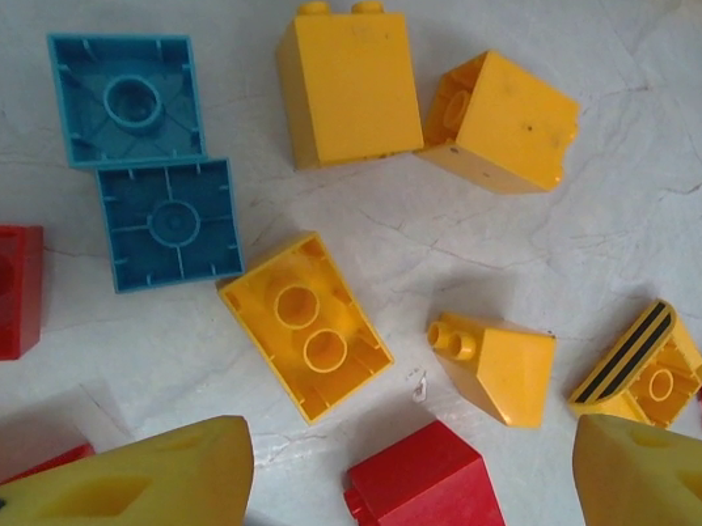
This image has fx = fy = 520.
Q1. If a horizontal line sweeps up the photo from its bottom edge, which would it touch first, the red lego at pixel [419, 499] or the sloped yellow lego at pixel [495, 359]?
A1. the red lego

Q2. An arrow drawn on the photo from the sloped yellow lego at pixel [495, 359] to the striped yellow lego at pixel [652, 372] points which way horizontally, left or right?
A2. right

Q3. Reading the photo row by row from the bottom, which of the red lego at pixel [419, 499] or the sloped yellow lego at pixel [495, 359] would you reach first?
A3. the red lego

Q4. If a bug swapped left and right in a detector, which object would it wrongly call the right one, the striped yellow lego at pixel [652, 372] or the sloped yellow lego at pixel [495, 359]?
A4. the sloped yellow lego

